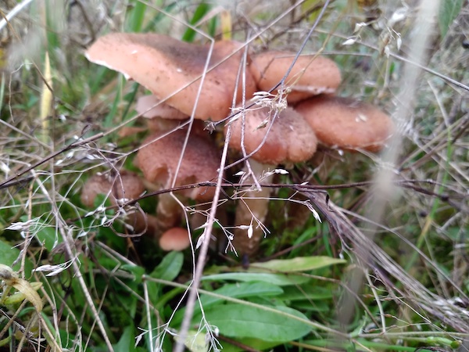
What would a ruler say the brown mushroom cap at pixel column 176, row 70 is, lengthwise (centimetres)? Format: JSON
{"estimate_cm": 8.7}
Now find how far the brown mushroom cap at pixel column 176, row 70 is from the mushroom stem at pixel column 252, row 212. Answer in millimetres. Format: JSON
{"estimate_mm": 98}
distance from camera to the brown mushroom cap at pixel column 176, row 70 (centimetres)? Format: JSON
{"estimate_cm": 25.3}
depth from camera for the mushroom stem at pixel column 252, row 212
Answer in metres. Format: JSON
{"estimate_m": 0.299}
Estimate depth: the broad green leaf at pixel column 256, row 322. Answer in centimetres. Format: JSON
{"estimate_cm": 23.0}
